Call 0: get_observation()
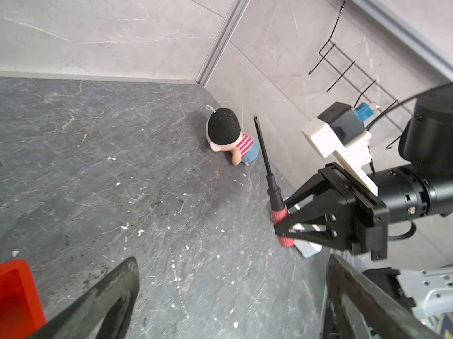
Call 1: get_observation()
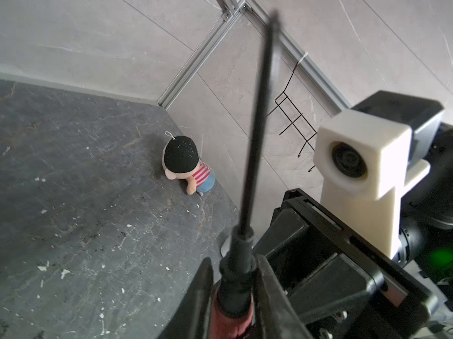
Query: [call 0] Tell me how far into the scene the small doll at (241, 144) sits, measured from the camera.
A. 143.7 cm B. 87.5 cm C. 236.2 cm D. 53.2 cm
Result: D. 53.2 cm
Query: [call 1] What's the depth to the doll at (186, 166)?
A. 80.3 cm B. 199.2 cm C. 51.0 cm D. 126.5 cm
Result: C. 51.0 cm
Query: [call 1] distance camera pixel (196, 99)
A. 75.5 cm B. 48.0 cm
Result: A. 75.5 cm
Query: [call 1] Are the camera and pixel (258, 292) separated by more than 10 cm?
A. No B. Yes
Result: A. No
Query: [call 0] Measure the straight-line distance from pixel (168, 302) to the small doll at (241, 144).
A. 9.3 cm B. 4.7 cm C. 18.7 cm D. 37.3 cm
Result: D. 37.3 cm
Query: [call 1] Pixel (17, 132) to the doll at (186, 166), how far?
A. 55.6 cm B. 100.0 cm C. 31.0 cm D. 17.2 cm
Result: C. 31.0 cm
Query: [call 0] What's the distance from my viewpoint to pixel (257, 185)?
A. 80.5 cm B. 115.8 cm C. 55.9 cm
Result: C. 55.9 cm
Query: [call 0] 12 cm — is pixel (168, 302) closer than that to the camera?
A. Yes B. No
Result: B. No
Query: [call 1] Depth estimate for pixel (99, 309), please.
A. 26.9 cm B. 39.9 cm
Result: A. 26.9 cm
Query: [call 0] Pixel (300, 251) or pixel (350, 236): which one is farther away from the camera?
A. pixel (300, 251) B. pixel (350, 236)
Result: A. pixel (300, 251)
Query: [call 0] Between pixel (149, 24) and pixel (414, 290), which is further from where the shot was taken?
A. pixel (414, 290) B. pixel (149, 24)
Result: B. pixel (149, 24)
